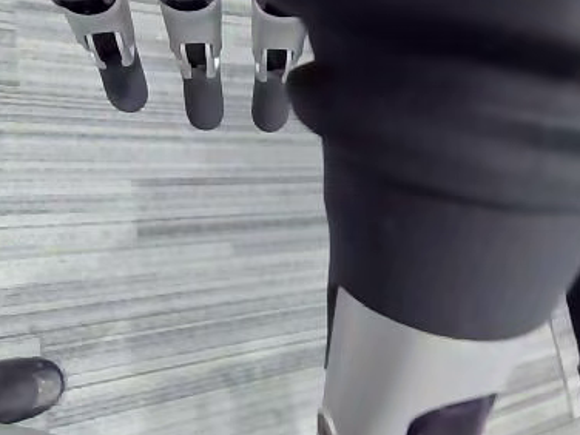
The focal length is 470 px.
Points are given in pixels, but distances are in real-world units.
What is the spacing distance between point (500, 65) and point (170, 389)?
2.183 ft

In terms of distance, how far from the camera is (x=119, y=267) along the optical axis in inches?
24.93

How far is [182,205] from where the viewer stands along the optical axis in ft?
2.276

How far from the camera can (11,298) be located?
1.856ft

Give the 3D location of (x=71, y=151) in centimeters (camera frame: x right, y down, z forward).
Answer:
(-29.5, -8.9, 62.9)

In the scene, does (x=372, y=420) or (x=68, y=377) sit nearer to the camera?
(x=372, y=420)

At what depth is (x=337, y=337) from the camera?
0.255 ft

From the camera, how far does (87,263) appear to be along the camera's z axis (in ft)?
2.015

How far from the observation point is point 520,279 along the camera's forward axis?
61 millimetres

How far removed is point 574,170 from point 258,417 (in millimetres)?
711

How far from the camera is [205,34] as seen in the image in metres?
0.145

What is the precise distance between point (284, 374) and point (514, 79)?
0.725m

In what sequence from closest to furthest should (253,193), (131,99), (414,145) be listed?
(414,145) → (131,99) → (253,193)

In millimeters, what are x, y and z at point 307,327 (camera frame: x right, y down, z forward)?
(28, 176, 762)

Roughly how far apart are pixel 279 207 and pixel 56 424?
420mm

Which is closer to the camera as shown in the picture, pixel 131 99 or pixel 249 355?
pixel 131 99

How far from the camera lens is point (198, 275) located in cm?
68.6

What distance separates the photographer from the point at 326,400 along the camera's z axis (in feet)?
0.292

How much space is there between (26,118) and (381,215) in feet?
2.186

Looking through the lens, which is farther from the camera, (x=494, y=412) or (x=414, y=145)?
(x=494, y=412)

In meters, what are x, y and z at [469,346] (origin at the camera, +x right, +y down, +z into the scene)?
(0.025, 0.018, 0.066)

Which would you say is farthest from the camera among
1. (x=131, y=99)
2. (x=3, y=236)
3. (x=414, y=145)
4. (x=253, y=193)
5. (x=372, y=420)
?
(x=253, y=193)

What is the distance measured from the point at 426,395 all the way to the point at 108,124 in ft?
2.199
